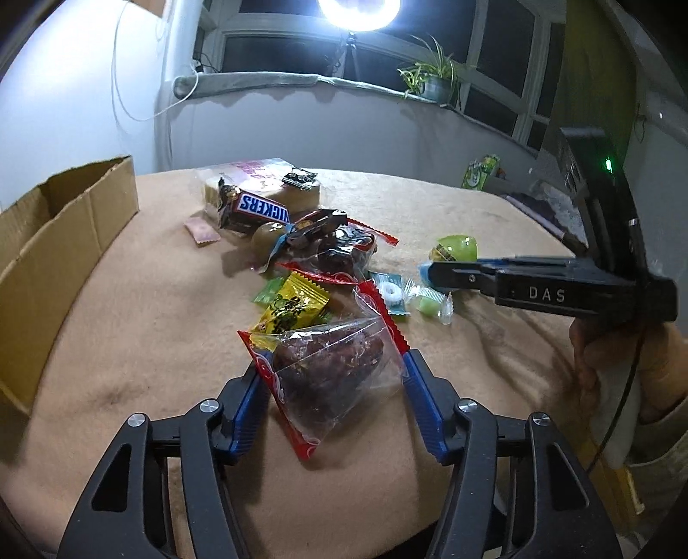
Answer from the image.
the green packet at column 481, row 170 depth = 33.5 in
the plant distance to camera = 24.0 in
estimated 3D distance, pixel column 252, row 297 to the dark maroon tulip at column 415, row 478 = No dark maroon tulip visible
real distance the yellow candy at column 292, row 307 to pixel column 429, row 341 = 3.3 in
